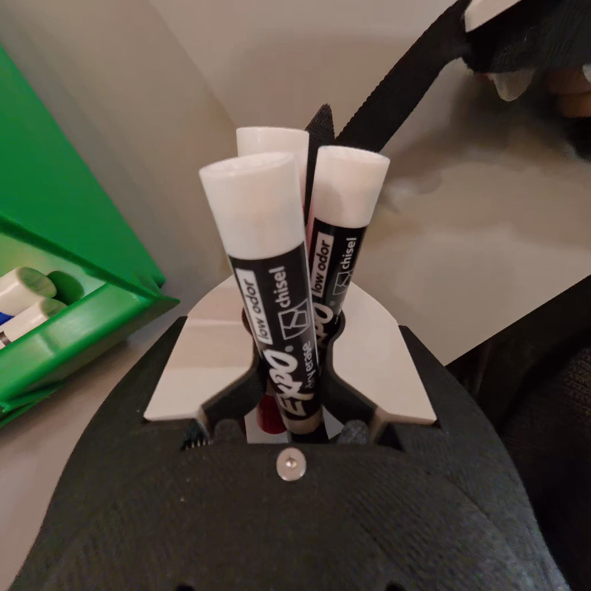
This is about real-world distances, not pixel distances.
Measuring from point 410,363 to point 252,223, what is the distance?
64 mm

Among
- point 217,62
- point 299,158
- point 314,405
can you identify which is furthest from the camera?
point 217,62

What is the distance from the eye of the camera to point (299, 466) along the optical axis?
51 mm

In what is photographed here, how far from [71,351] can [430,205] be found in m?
0.19

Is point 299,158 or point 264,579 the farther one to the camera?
point 299,158

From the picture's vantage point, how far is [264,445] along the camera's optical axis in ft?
0.17

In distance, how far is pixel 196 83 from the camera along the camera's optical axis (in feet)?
0.47

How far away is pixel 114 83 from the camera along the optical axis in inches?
5.48

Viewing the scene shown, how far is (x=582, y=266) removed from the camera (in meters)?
0.16

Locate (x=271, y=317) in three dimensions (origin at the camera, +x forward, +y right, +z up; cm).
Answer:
(6.0, -0.6, -0.5)

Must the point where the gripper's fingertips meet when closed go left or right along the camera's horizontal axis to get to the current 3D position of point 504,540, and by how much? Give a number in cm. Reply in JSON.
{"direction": "right", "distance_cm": 3.6}

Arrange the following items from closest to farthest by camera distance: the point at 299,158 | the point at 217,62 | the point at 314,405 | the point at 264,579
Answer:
the point at 264,579
the point at 299,158
the point at 314,405
the point at 217,62

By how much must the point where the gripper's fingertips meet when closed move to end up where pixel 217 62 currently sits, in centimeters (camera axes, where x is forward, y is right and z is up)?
(0.1, -4.4, 12.7)

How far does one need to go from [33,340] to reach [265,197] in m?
0.10

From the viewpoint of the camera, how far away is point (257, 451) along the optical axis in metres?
0.05

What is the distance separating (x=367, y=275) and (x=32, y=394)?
0.536 feet

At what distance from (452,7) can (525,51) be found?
0.03m

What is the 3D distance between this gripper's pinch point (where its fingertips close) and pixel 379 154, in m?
0.10

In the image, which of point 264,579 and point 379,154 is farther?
point 379,154

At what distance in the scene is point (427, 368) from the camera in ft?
0.25

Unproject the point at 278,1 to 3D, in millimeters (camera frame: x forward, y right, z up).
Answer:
(149, -10, 177)

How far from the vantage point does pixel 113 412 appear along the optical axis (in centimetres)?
6.3

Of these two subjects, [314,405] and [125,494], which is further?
[314,405]

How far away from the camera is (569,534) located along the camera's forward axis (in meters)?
0.14

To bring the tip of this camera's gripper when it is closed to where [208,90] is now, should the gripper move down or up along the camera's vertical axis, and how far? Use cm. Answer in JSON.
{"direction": "up", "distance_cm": 11.1}

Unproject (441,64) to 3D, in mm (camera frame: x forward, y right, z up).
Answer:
(94, 56, 88)

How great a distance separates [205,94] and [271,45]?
0.05 metres
